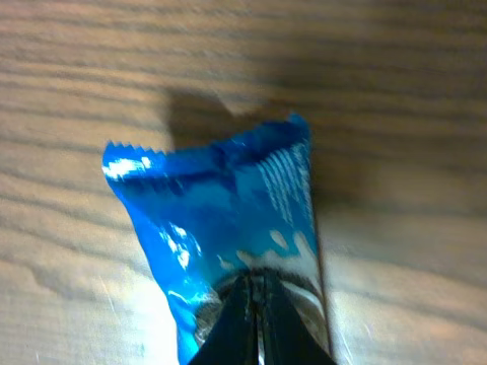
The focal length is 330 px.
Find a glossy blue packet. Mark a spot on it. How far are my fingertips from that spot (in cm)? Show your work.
Where the fingertips would meet: pixel (247, 301), depth ≈ 9.5 cm
Glossy blue packet: pixel (214, 198), depth ≈ 9.6 cm
Ahead = object depth - fingertip depth = 9.6 - 9.5 = 0.1 cm
Right of the fingertips ≈ -1.0 cm
Down from the fingertips ≈ -3.0 cm
Total distance = sqrt(ahead^2 + right^2 + down^2) = sqrt(0.1^2 + (-1.0)^2 + (-3.0)^2) = 3.2 cm
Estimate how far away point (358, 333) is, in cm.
12.0
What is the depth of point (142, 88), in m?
0.116
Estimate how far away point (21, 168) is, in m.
0.128
